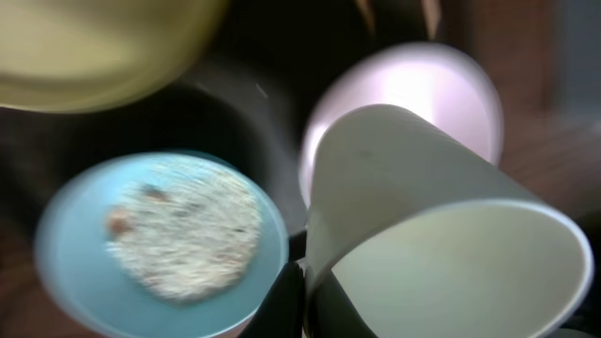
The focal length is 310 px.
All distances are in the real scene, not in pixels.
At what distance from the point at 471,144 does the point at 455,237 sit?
0.141 metres

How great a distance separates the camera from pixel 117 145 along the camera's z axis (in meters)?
0.178

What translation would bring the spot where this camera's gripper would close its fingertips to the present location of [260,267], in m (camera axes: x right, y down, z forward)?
(-0.026, 0.028, 0.099)

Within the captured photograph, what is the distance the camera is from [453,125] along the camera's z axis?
222 mm

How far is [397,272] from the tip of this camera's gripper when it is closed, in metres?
0.048

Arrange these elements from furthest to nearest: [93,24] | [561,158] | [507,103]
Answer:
[561,158]
[507,103]
[93,24]

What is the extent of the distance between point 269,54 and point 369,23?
64 mm

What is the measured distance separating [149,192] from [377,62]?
0.163 metres

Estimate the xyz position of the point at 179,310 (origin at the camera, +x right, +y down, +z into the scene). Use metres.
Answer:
(-0.080, 0.091, 0.196)

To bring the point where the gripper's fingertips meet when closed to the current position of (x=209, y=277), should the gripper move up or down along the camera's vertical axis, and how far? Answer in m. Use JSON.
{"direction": "down", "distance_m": 0.037}

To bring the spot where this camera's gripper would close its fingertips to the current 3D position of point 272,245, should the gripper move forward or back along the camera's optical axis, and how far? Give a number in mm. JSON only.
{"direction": "forward", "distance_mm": 95}

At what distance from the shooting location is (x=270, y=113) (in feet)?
0.625

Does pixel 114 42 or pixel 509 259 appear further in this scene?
pixel 114 42

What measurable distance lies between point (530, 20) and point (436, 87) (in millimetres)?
79

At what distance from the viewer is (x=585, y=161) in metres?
0.263

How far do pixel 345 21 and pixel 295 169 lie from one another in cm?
9.7

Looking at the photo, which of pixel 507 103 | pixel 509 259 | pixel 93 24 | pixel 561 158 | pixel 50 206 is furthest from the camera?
pixel 561 158

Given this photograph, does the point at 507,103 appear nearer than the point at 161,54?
No

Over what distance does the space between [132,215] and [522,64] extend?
0.285 m

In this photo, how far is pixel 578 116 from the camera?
0.793ft

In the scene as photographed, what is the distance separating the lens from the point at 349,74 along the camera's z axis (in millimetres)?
192

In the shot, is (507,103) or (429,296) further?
(507,103)

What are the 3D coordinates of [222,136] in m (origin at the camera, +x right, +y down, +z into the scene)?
(-0.050, -0.021, 0.189)

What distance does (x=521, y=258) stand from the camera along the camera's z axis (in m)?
0.097

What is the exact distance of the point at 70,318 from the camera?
213 millimetres

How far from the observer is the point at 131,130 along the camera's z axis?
0.177m

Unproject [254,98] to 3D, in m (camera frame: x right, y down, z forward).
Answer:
(-0.029, -0.044, 0.185)
